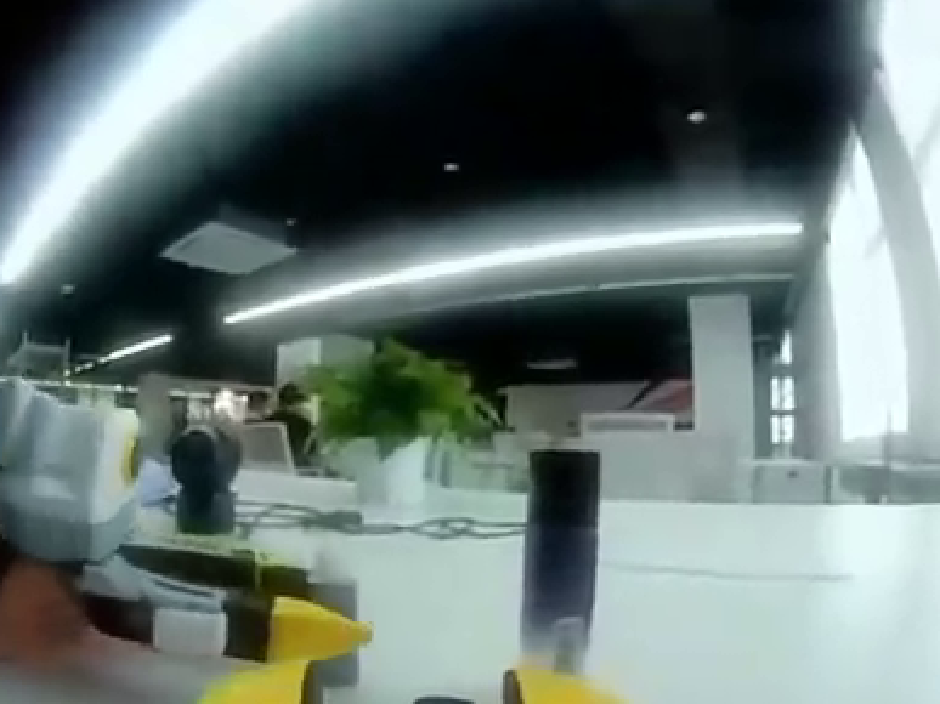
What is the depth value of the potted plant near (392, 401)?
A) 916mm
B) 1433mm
A
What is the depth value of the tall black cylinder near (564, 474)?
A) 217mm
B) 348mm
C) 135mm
A
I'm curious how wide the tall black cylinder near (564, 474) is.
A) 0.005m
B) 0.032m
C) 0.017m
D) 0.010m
B
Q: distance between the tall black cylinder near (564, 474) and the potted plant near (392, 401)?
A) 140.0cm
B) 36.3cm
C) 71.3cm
C
